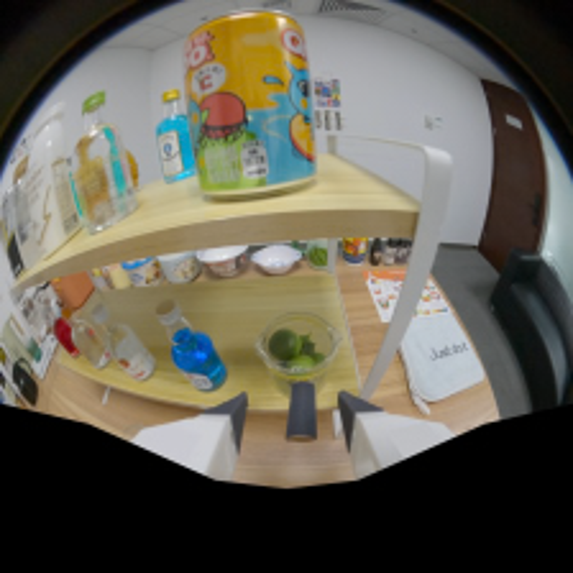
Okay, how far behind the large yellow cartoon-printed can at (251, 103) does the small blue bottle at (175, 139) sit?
roughly 0.085 meters
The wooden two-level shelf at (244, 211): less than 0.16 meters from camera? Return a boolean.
true
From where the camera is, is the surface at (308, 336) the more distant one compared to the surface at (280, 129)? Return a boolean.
true
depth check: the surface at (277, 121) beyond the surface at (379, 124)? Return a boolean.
false
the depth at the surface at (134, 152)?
roughly 1.171 meters
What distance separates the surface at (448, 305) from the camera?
roughly 0.454 meters
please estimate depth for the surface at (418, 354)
roughly 0.345 meters
